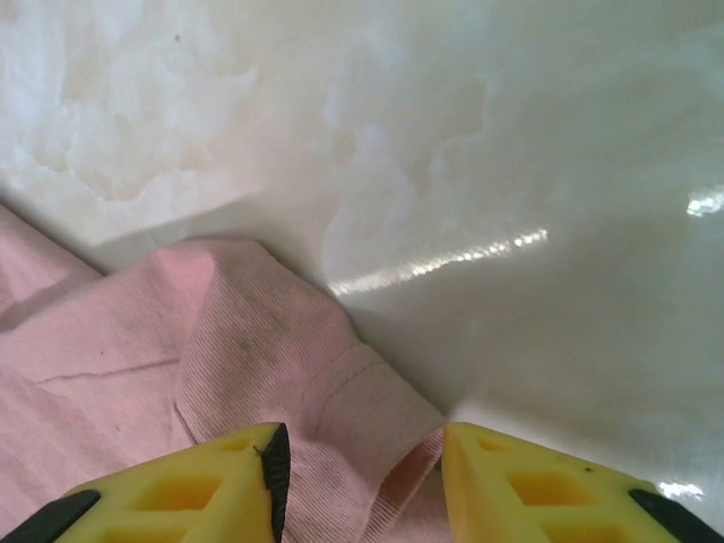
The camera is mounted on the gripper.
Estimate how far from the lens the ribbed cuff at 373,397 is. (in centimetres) 10.2 cm, roughly.
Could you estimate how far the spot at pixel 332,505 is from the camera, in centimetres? Looks like 10.4 cm.
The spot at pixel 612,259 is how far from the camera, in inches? That's 3.3 in.
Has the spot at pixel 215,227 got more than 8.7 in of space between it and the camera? No
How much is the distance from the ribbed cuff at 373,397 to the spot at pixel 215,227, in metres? 0.064 m
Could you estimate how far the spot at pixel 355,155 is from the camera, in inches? Its depth is about 4.0 in.
